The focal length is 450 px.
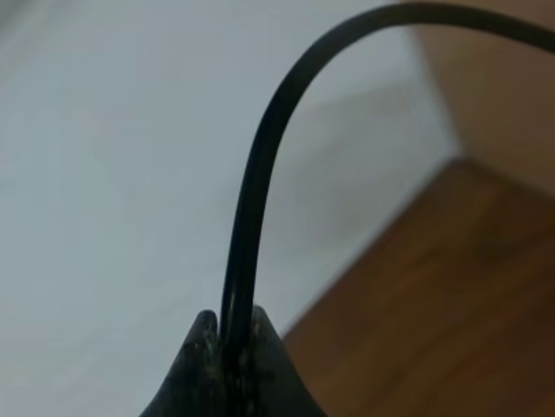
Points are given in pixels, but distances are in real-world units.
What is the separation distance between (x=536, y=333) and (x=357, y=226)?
0.545 feet

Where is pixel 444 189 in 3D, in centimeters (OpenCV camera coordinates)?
(17.0, -2.1, 48.5)

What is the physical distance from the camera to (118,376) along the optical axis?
385mm

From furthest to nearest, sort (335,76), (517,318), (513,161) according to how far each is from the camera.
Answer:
(513,161) → (517,318) → (335,76)

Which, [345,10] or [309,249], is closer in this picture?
[345,10]

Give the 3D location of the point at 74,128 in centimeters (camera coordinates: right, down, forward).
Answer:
(-13.2, -5.2, 27.4)

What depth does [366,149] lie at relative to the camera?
1.362 ft

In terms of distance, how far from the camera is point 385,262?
1.554ft

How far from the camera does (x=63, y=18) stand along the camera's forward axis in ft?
0.806

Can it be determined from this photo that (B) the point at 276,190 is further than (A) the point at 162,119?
Yes

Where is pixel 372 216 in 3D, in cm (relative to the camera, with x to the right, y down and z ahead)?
(9.4, 0.8, 46.3)

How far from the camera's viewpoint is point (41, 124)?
262 mm

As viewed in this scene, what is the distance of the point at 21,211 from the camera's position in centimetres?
27.9

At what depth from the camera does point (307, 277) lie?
17.89 inches

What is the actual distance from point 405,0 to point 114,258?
0.298m

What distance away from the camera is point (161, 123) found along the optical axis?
30.3 cm

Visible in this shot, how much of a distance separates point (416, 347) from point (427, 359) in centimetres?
1.4

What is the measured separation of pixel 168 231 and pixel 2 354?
156 mm

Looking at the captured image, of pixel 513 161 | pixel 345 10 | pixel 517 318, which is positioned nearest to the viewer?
pixel 345 10

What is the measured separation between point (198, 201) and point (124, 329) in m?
0.128

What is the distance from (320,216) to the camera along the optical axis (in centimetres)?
42.5

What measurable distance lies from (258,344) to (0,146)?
0.252 meters

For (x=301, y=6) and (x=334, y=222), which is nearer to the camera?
(x=301, y=6)
